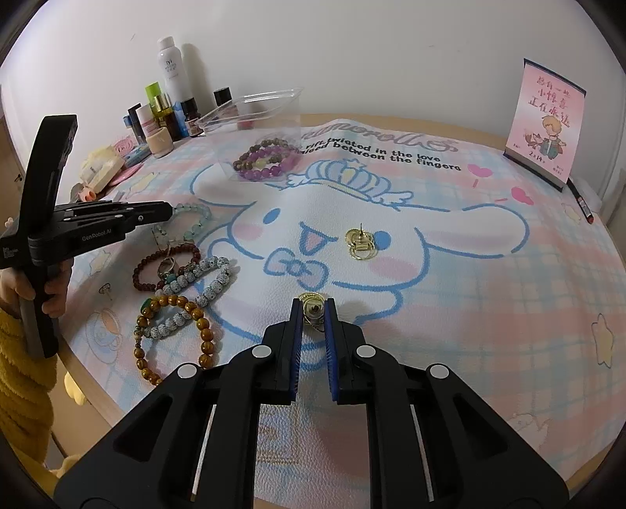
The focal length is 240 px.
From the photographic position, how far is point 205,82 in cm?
38.5

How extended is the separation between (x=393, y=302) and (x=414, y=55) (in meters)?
0.388

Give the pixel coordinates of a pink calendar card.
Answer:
(546, 117)

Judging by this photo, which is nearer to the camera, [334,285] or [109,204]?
[334,285]

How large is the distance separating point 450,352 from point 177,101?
567mm

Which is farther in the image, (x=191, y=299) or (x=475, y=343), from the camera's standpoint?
(x=191, y=299)

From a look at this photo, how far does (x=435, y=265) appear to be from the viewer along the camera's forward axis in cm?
14.5

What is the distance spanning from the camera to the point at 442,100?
1.012 ft

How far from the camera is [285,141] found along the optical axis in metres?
0.224

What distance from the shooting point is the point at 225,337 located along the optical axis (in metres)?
0.125

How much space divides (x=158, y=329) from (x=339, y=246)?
13.6 centimetres

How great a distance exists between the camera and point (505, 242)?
0.145m

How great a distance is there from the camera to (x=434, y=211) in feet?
0.587

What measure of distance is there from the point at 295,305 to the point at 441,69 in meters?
0.419

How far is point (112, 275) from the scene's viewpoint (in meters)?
0.173

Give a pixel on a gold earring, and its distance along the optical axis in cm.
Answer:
[312, 304], 13.3 cm

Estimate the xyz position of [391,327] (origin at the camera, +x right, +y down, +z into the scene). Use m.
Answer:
(0.044, 0.043, 0.122)

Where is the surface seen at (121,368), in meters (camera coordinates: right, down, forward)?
(-0.132, 0.084, 0.112)

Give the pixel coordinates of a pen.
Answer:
(583,203)
